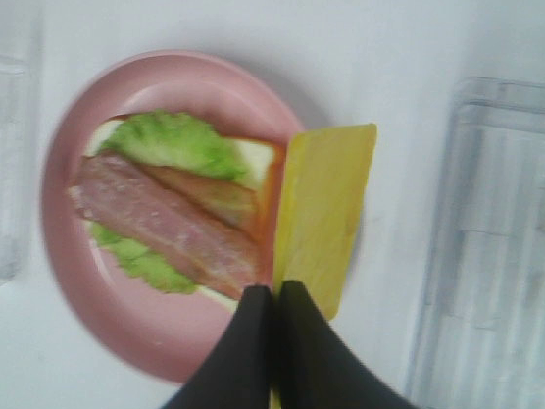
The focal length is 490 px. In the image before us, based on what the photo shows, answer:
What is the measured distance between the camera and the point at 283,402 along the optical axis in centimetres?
10.6

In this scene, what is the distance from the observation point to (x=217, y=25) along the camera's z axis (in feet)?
1.03

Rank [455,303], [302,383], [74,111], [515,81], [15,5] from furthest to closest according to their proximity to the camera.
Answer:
[15,5], [74,111], [455,303], [515,81], [302,383]

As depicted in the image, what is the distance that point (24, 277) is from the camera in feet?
1.26

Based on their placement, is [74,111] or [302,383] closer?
[302,383]

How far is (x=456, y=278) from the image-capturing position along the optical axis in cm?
28.1

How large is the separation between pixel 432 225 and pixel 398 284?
0.04 m

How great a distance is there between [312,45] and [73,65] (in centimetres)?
17.7

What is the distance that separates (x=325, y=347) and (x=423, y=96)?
0.732ft

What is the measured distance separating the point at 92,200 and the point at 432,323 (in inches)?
8.63

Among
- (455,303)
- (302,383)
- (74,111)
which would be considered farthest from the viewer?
(74,111)

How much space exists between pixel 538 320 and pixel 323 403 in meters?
0.24

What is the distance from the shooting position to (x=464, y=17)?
0.27m

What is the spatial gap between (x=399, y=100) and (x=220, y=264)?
0.14m

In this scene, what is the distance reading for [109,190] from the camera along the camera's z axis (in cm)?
30.7

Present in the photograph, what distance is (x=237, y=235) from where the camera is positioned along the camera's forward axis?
28.3cm

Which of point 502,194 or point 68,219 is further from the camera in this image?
point 68,219

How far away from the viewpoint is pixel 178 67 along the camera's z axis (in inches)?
11.96

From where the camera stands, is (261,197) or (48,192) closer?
(261,197)

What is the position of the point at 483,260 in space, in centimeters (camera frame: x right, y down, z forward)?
(11.7, 3.1, 27.6)

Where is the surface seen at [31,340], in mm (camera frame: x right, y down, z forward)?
(-189, 107, 388)

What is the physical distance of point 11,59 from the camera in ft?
1.21

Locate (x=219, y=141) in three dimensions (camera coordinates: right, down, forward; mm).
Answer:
(-32, -37, 289)
